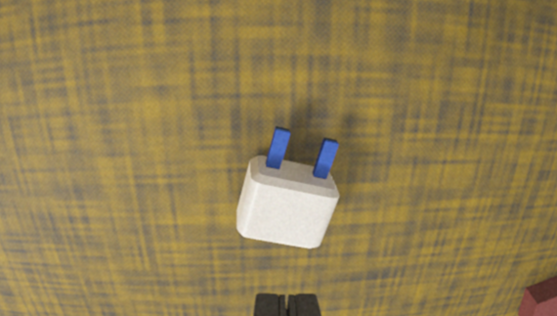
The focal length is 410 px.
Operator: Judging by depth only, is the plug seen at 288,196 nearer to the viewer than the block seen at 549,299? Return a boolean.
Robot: true
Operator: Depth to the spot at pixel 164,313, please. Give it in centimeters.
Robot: approx. 23.2 cm
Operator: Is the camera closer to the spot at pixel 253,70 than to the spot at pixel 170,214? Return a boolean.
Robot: true
